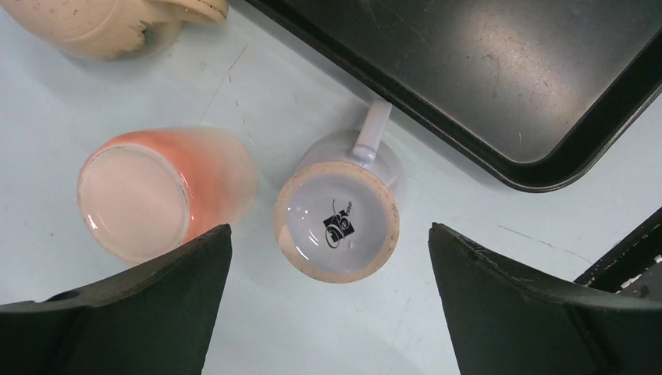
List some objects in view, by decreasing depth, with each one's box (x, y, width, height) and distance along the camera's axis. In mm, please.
black metal part: [575, 209, 87, 84]; 247 mm
black baking tray: [247, 0, 415, 192]; 233 mm
orange cup: [78, 127, 180, 136]; 192 mm
beige ceramic mug: [274, 99, 133, 185]; 181 mm

